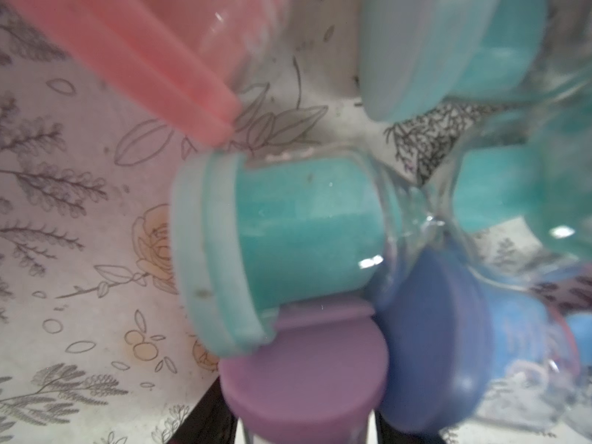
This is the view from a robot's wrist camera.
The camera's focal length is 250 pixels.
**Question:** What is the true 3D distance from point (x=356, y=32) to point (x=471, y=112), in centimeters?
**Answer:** roughly 3.8 cm

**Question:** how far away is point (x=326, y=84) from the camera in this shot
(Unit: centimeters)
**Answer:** roughly 6.8 cm

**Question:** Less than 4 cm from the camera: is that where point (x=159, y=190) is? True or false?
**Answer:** false

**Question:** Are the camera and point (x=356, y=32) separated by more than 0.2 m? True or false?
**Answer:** false

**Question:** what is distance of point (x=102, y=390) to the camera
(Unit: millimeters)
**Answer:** roughly 97 mm

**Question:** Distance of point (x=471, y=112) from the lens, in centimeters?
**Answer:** roughly 6.8 cm

